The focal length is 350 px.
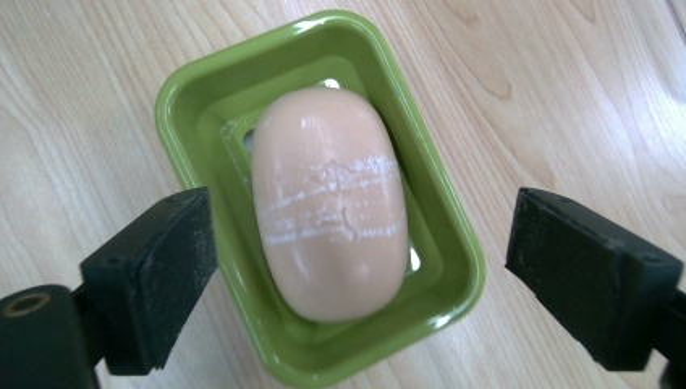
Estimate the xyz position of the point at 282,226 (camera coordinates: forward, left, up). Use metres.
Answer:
(0.126, 0.021, -0.011)

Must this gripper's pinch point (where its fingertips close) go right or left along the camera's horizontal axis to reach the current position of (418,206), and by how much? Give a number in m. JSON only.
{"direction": "right", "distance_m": 0.025}

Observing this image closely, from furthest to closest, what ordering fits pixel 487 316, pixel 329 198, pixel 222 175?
pixel 487 316, pixel 222 175, pixel 329 198

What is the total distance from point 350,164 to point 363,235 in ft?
0.085

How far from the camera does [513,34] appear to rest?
0.590ft

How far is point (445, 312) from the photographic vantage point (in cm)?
13.2

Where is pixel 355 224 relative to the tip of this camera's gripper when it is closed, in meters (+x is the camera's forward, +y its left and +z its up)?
(0.013, 0.004, -0.004)

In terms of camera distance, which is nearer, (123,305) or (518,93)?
(123,305)

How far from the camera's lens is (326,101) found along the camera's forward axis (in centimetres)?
13.0

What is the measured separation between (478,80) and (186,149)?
0.140 metres

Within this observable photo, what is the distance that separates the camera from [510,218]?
0.174 metres

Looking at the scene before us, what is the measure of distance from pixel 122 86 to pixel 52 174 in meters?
0.049

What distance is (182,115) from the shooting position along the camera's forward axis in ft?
0.435

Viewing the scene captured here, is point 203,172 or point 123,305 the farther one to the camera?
point 203,172

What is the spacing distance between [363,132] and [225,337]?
0.109 m

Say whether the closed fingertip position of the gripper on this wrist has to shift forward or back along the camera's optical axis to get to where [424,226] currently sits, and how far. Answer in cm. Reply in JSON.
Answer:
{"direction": "forward", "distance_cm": 4.2}

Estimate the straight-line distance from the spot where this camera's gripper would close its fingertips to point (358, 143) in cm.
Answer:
2.9

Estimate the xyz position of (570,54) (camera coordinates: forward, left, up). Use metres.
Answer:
(0.182, -0.119, 0.073)

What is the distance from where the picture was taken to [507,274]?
17.1cm

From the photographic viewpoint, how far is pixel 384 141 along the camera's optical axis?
132 mm

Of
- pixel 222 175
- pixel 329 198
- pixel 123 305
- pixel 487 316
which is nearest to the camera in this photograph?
pixel 123 305

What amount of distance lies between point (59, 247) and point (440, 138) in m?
0.180

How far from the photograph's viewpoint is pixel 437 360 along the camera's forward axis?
16.5 cm

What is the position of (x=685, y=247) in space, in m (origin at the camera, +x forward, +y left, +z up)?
(0.180, -0.177, -0.027)

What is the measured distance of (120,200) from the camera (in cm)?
15.5

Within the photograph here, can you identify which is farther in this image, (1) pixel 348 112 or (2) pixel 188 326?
(2) pixel 188 326

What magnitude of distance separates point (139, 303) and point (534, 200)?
0.087 metres
